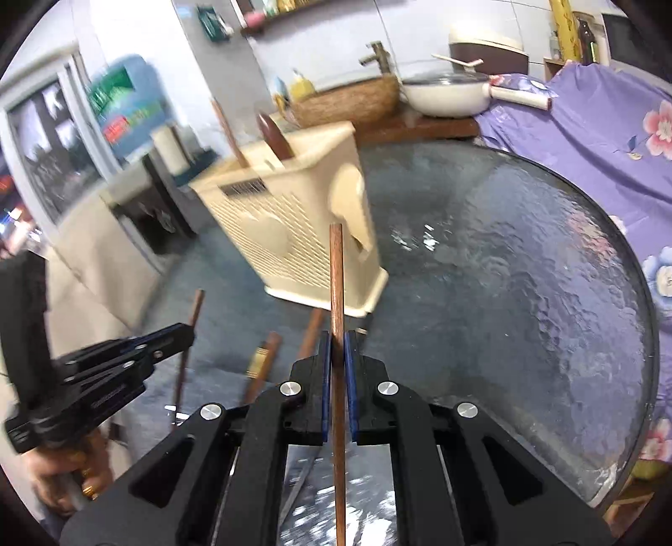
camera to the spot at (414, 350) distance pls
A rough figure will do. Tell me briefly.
Somewhere near 20 cm.
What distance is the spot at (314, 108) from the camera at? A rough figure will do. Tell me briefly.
Roughly 66 cm from the viewpoint.
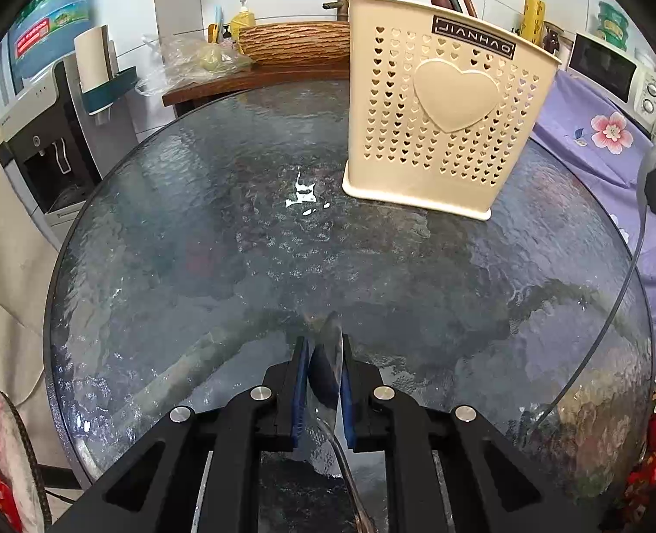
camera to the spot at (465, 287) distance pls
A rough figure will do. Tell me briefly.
Somewhere near 16 cm.
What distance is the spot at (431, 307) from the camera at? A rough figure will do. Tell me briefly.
Roughly 15 cm from the viewpoint.
